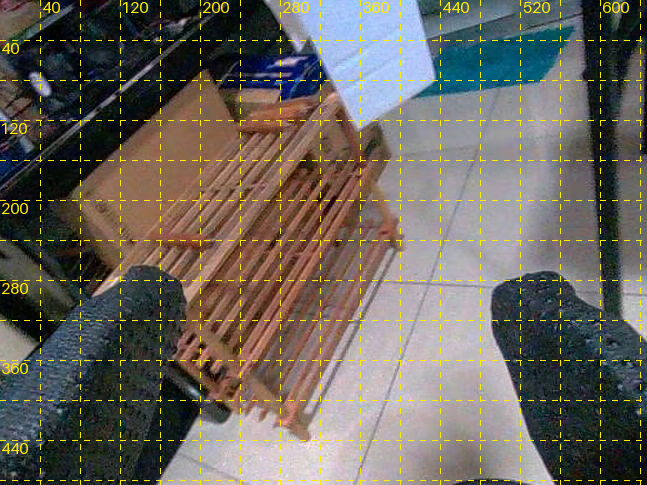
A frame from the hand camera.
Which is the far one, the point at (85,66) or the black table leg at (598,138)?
The point at (85,66).
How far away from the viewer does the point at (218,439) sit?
Roughly 106 centimetres.
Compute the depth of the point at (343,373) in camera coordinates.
Roughly 103 centimetres.
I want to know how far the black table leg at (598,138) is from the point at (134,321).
Roughly 58 centimetres.
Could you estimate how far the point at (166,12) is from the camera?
Roughly 105 centimetres.
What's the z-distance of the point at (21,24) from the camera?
Roughly 125 centimetres.
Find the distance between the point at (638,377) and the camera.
Roughly 6 centimetres.
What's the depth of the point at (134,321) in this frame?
Roughly 8 centimetres.
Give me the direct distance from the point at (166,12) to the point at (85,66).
Roughly 22 centimetres.
